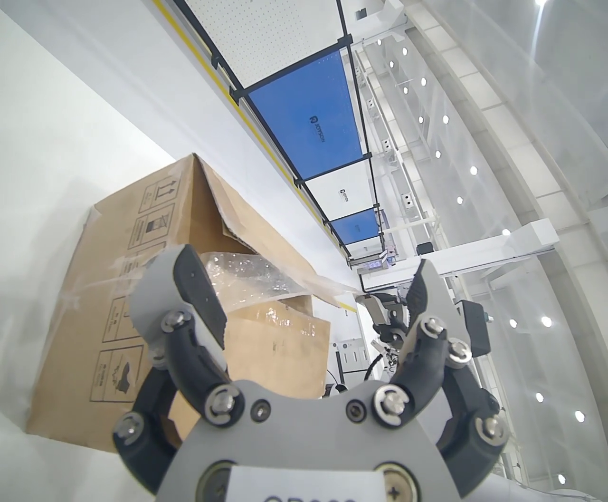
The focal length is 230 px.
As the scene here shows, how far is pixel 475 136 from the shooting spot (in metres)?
4.92

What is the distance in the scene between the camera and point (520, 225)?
4.28m

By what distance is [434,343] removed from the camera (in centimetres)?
7.7

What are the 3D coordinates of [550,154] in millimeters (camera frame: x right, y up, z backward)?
(4415, 1770, -3774)

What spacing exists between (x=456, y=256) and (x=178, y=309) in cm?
582.7

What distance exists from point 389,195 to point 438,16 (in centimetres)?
442.8

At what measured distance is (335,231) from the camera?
4.60 meters

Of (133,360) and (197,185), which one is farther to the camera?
(197,185)

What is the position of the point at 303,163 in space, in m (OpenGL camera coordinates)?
(-0.068, 1.161, -2.997)

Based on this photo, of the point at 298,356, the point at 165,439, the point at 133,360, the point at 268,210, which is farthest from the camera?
the point at 268,210

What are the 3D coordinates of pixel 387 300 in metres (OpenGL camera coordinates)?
(0.110, -0.068, -0.317)

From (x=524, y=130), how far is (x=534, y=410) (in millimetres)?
5970

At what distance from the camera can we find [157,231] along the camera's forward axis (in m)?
0.18

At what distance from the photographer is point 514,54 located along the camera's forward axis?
12.054ft

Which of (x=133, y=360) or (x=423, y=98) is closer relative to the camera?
(x=133, y=360)

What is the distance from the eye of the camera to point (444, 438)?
64 millimetres

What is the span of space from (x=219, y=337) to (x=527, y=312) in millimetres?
6576

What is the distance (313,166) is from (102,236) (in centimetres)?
306.2

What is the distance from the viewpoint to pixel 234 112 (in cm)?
203.0

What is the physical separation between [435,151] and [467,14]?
296.1 cm

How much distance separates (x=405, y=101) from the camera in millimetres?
6293

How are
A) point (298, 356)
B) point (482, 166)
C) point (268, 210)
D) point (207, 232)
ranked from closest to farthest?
point (207, 232) → point (298, 356) → point (268, 210) → point (482, 166)

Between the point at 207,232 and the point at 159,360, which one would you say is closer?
the point at 159,360
